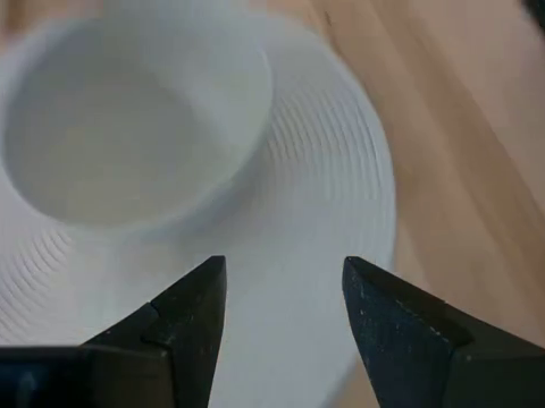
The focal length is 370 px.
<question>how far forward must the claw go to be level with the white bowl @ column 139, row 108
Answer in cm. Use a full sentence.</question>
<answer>Moving straight along its axis, the tool tip reaches the level of the white bowl @ column 139, row 108 after 18.6 cm.</answer>
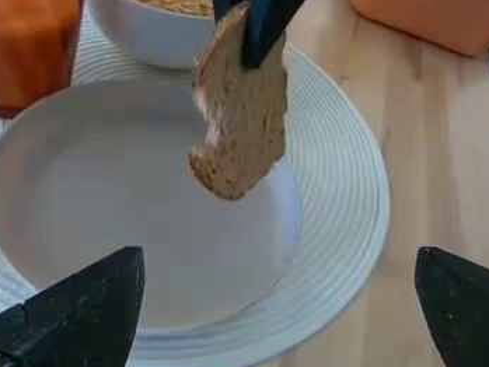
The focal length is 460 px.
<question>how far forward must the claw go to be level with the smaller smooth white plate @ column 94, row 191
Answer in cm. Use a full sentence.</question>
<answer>Moving straight along its axis, the tool tip reaches the level of the smaller smooth white plate @ column 94, row 191 after 15.8 cm.</answer>
